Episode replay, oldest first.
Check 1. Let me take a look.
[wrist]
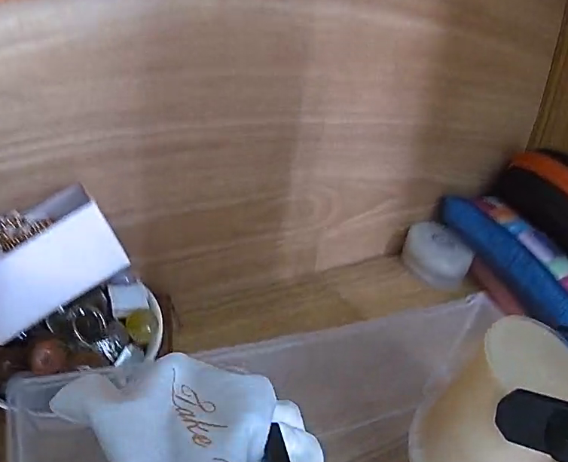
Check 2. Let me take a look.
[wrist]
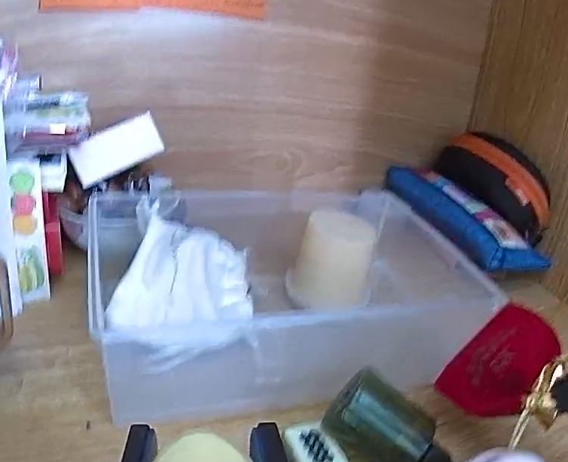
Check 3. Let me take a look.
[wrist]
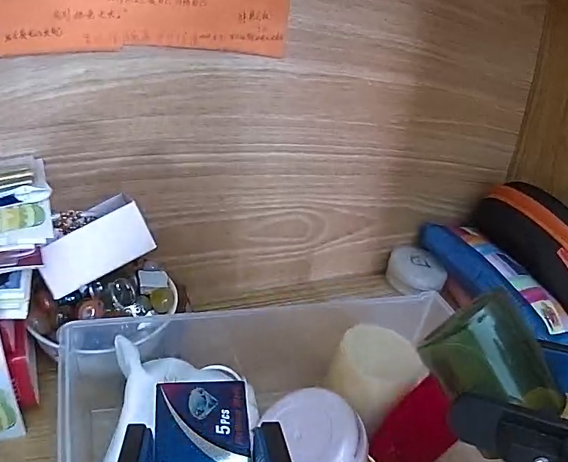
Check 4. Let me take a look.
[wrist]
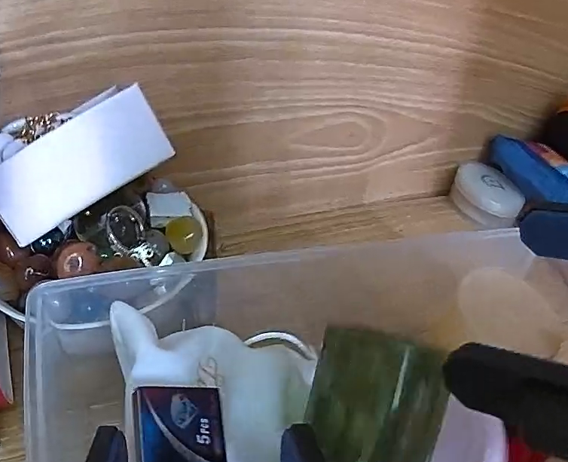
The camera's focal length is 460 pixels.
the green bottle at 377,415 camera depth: 0.114 metres
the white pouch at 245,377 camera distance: 0.148 metres
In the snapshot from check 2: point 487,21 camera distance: 0.540 metres
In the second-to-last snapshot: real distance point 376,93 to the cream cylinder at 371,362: 0.240 metres
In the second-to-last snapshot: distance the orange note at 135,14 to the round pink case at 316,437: 0.280 metres
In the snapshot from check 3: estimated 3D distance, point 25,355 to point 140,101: 0.187 metres
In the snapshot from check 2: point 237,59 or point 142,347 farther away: point 237,59
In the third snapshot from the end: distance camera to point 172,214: 0.343 metres
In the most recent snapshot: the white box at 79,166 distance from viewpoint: 0.161 metres
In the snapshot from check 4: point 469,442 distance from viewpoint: 0.133 metres
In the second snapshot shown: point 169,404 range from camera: 0.228 metres
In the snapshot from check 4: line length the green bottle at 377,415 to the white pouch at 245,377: 0.051 metres
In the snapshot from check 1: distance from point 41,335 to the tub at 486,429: 0.192 metres
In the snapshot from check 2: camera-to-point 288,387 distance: 0.254 metres
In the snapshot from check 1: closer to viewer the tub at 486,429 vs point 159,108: the tub at 486,429
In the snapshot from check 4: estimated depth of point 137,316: 0.147 metres
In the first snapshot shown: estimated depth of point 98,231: 0.184 metres
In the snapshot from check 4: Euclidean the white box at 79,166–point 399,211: 0.258 metres
